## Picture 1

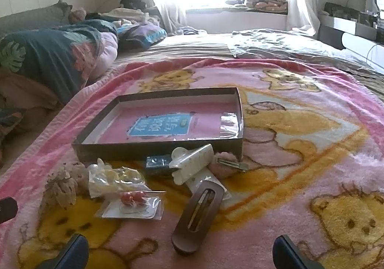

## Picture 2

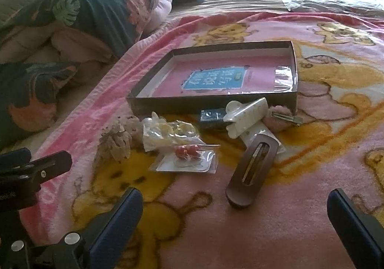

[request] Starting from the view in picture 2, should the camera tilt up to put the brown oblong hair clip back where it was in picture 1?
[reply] yes
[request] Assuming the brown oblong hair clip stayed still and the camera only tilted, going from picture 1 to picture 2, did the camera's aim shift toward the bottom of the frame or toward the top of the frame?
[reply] toward the bottom of the frame
